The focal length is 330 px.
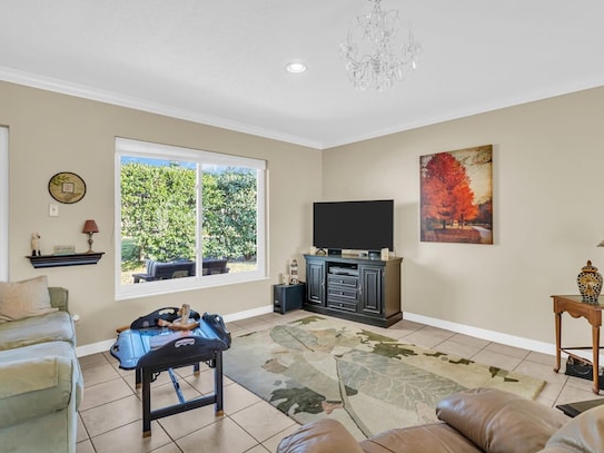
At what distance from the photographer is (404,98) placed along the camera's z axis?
3676mm

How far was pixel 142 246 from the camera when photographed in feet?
12.8

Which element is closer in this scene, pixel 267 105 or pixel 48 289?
pixel 48 289

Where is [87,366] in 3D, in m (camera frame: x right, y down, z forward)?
(-2.06, 1.34, 3.11)

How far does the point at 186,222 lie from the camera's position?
425 cm

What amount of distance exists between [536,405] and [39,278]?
3614mm

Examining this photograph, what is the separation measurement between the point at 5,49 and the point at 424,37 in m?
3.30

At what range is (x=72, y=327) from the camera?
2655mm

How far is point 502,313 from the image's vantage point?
3751mm

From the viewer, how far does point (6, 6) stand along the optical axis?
2106mm

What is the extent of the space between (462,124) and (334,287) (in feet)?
9.00

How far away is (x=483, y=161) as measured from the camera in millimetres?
3870

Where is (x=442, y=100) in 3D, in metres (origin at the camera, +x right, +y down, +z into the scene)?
(1.59, -1.43, 3.75)

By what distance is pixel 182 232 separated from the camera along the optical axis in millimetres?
4213

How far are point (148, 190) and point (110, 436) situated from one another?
8.67 ft

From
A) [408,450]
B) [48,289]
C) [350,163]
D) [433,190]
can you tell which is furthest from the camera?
[350,163]

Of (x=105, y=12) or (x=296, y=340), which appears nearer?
(x=105, y=12)

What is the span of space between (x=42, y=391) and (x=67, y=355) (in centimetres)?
86

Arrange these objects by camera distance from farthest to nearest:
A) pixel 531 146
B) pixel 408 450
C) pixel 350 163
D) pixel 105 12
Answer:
pixel 350 163 > pixel 531 146 > pixel 105 12 > pixel 408 450

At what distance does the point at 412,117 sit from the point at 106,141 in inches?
145

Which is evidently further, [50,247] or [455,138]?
[455,138]

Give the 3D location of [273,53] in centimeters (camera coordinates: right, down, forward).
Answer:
(-24, -142, 270)

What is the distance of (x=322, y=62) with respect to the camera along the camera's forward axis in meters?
2.86
